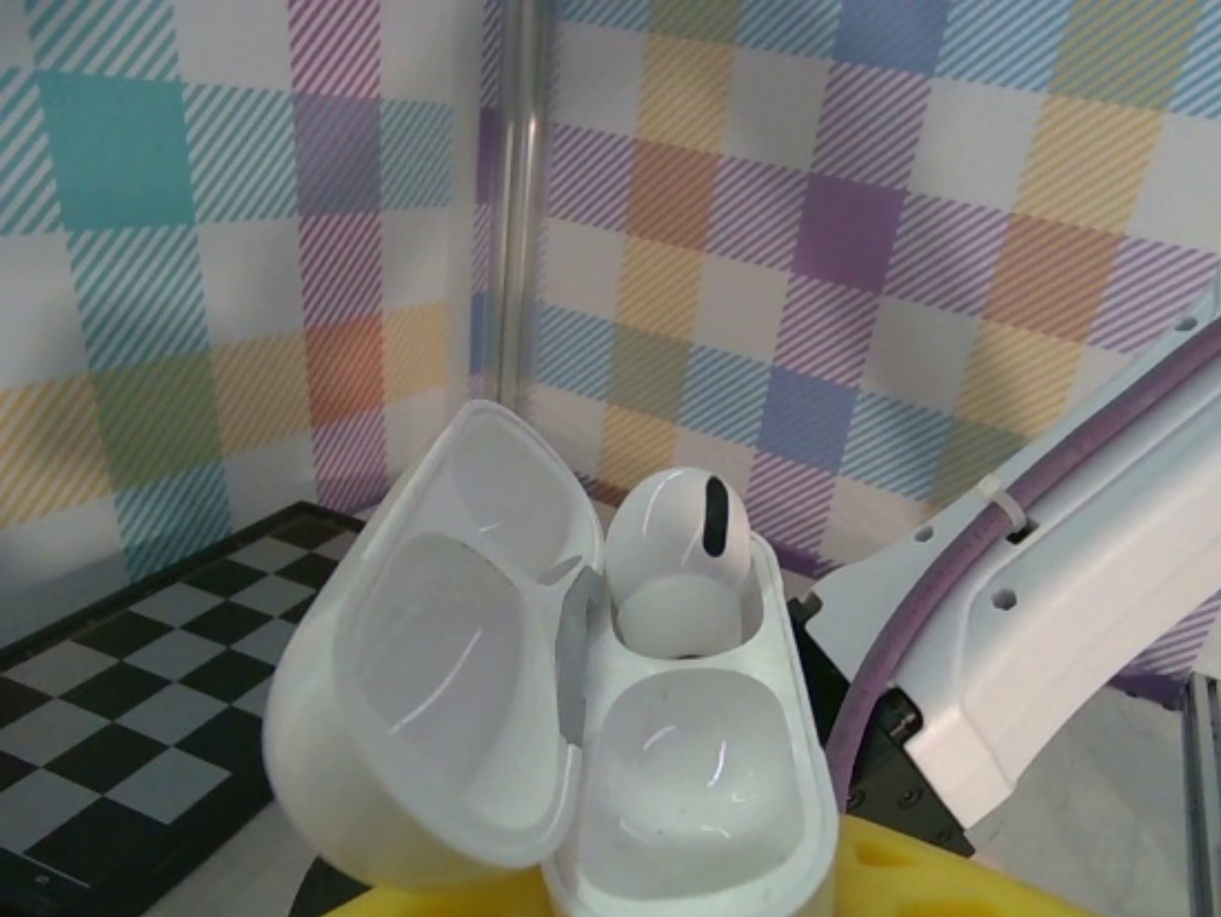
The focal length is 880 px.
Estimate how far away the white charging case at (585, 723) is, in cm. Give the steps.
True size ≈ 3.8 cm
Endpoints: (328, 579), (831, 862)
Size in the image = √((831 − 328)² + (862 − 579)²) = 577 px
Distance from the camera = focal length × true size / size in the image = 880 × 3.8 / 577 = 5.8 cm
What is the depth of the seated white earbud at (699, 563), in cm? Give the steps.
True size ≈ 1.4 cm
Endpoints: (607, 563), (751, 563)
Size in the image = 751 − 607 = 144 px
Distance from the camera = focal length × true size / size in the image = 880 × 1.4 / 144 = 8.6 cm
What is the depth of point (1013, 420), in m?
0.762
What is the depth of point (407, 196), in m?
0.771
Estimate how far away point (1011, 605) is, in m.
0.215
